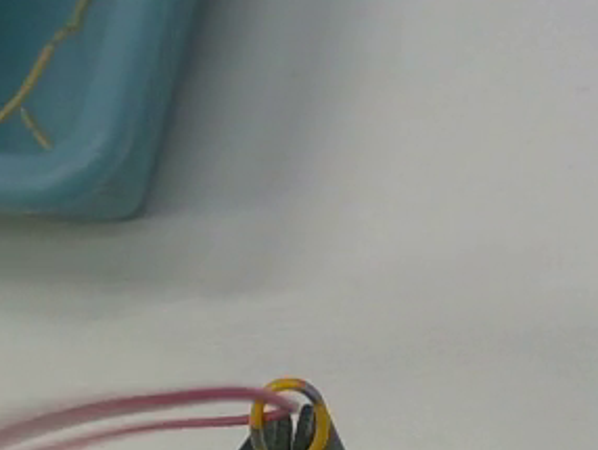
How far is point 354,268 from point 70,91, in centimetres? 16.8 cm.
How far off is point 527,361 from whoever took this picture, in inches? 11.1 in.
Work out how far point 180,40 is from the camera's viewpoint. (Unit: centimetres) 33.5 cm.
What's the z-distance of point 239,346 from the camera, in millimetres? 322 mm.
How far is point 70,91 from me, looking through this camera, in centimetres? 39.6 cm.
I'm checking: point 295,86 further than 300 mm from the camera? Yes.
